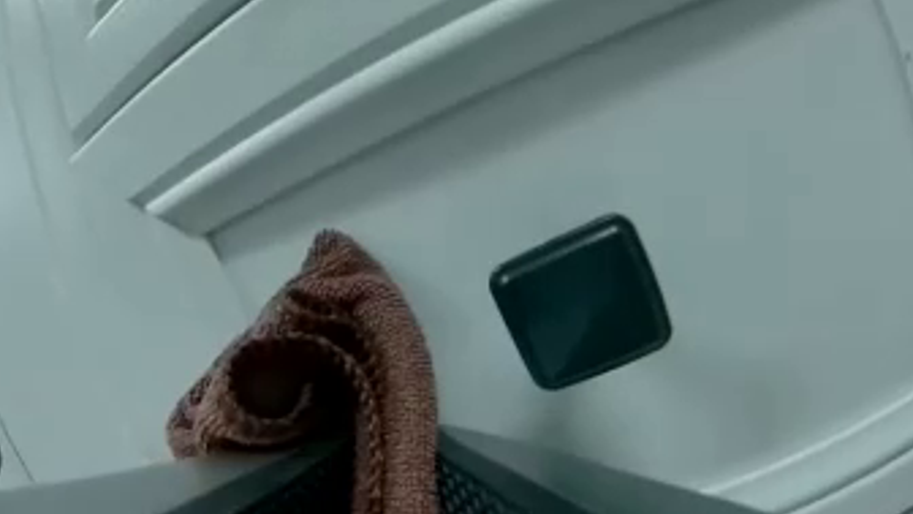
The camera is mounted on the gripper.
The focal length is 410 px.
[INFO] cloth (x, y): x=400, y=482
